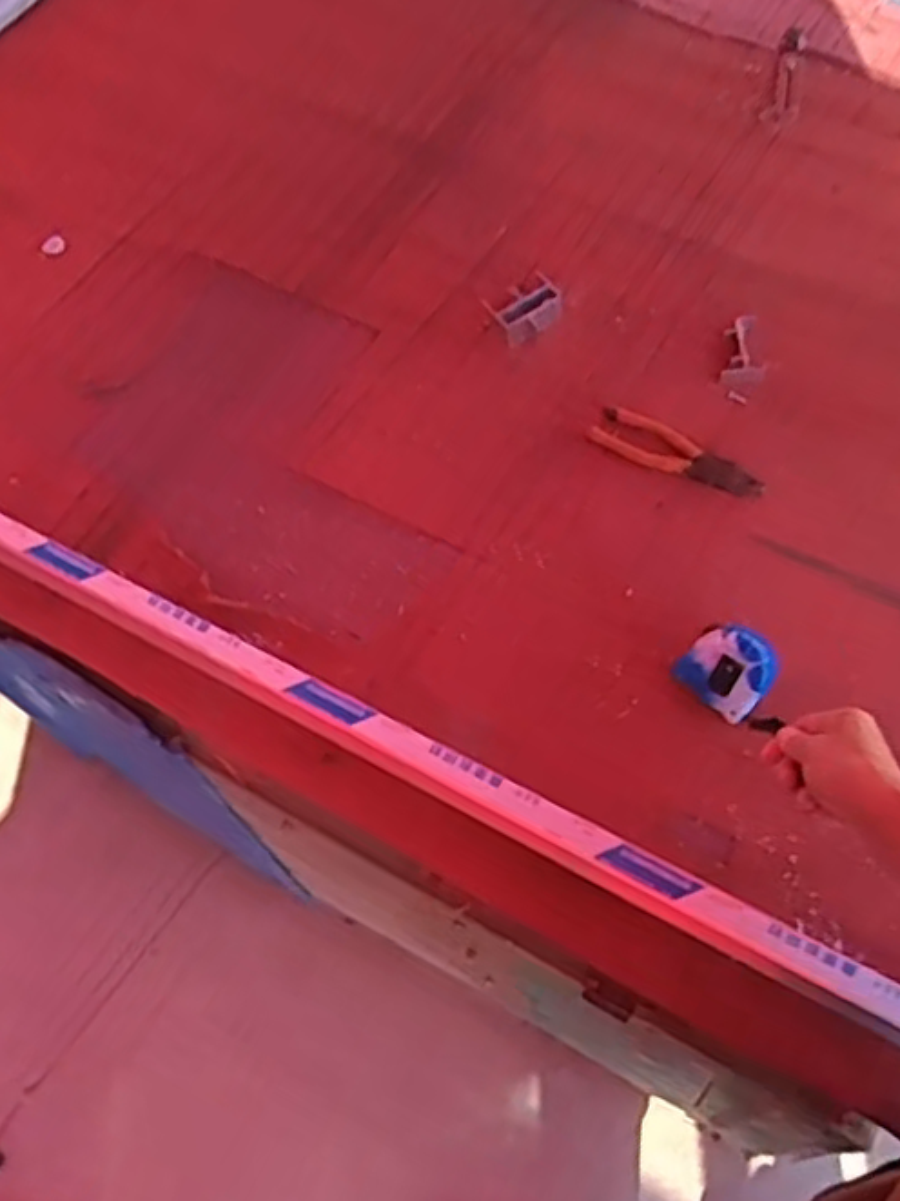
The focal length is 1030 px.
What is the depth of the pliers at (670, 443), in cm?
98.0
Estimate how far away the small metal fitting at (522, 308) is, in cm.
106.8
